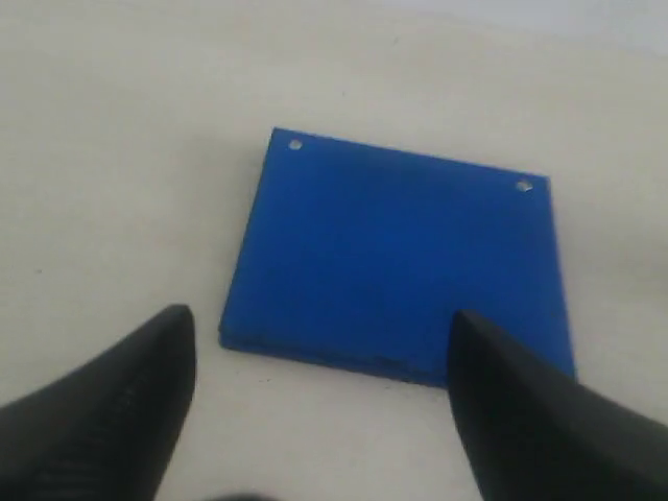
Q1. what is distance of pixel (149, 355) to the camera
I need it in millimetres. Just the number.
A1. 90

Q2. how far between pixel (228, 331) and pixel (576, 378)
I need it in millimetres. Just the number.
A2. 193

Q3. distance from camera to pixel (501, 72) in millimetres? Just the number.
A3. 448

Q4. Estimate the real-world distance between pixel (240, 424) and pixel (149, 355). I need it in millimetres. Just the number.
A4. 182

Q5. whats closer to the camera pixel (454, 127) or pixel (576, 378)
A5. pixel (576, 378)

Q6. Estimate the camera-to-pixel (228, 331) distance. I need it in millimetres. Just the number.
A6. 268

